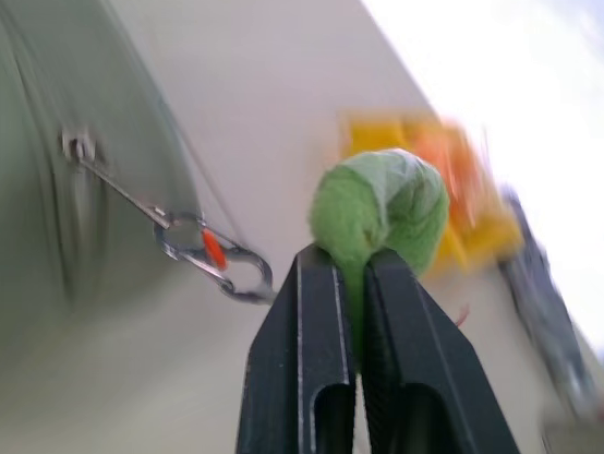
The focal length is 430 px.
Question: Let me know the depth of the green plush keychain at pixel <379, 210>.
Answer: 8.5 cm

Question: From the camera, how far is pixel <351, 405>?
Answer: 6.1 cm

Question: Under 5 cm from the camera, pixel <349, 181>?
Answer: no

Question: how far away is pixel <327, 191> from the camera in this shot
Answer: 8.7 cm

